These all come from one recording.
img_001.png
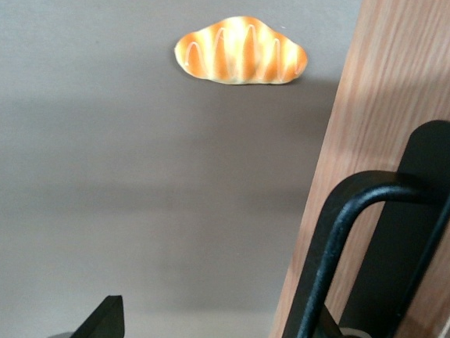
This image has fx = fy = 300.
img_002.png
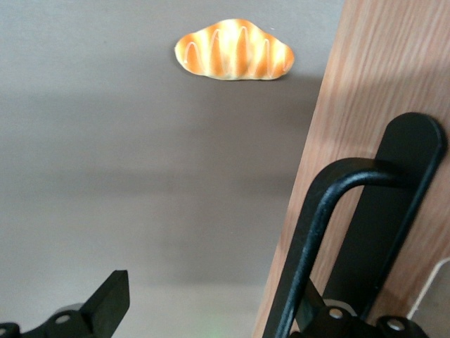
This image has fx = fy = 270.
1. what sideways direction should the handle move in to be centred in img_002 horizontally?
left
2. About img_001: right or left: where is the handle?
right
